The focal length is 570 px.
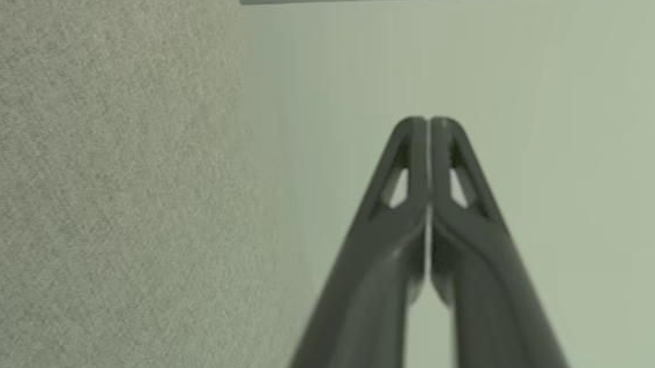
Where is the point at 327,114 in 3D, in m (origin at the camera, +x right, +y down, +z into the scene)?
(0.001, -0.101, 0.819)

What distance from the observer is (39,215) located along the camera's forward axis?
216 millimetres

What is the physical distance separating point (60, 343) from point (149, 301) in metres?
0.057

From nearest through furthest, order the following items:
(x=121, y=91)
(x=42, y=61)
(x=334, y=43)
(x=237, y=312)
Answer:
(x=42, y=61), (x=121, y=91), (x=237, y=312), (x=334, y=43)

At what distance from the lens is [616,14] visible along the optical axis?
2.138 ft

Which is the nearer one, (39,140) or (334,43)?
(39,140)

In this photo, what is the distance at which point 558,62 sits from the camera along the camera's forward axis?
27.88 inches

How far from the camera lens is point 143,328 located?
0.279 metres

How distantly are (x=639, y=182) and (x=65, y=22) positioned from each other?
2.688 ft

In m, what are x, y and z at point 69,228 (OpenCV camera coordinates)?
(-0.096, 0.016, 0.230)

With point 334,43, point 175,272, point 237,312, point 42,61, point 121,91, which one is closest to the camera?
point 42,61

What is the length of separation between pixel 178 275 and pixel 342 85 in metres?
0.520

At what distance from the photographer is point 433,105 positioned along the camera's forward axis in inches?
30.47

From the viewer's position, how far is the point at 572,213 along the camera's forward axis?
86.4cm

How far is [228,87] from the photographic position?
14.61 inches

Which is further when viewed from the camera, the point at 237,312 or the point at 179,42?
the point at 237,312

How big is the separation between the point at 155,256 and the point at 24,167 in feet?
0.301

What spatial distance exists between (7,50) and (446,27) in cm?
59.1

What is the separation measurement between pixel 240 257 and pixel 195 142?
0.098m

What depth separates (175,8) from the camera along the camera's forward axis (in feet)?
0.985

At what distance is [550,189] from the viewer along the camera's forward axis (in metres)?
0.841

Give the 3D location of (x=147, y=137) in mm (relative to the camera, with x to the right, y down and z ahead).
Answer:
(-84, -23, 279)
